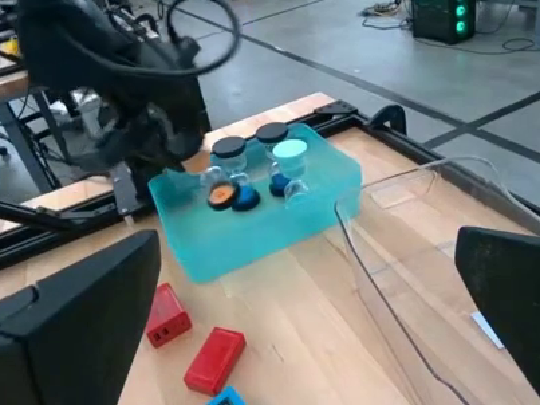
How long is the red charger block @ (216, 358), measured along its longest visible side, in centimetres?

6.1 centimetres

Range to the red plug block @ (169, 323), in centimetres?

45.5 centimetres

